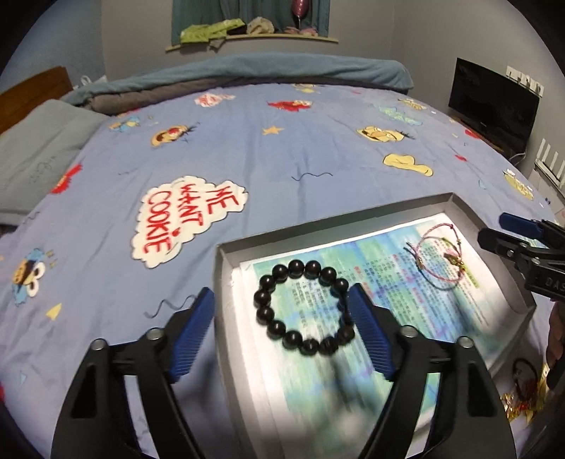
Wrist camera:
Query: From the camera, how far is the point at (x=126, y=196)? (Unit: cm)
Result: 27.4 cm
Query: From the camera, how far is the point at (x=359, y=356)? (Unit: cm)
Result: 14.1 cm
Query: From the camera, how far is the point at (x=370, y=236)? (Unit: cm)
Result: 21.8 cm
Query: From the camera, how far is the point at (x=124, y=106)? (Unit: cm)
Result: 64.1 cm
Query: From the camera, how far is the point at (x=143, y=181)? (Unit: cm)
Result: 30.0 cm
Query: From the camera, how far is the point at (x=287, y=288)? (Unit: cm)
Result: 18.4 cm
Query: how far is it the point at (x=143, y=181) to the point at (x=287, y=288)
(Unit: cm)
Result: 29.4 cm
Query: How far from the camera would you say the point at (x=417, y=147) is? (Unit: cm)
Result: 38.5 cm
